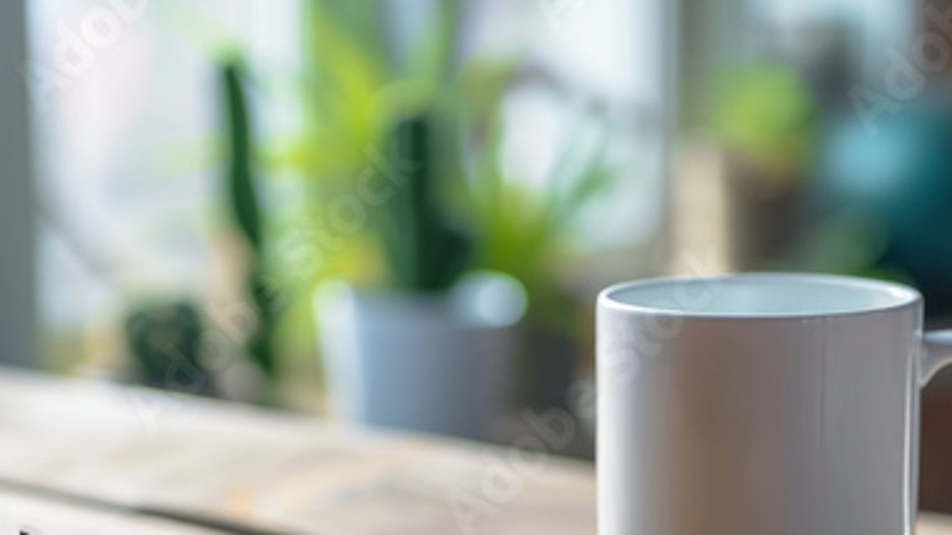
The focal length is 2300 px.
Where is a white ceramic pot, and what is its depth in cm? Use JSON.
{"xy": [423, 353], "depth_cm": 119.6}
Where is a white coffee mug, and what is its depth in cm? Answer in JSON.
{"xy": [778, 483], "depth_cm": 57.5}
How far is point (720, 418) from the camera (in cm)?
57.6
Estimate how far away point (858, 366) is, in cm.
57.7
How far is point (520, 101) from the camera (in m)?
1.730
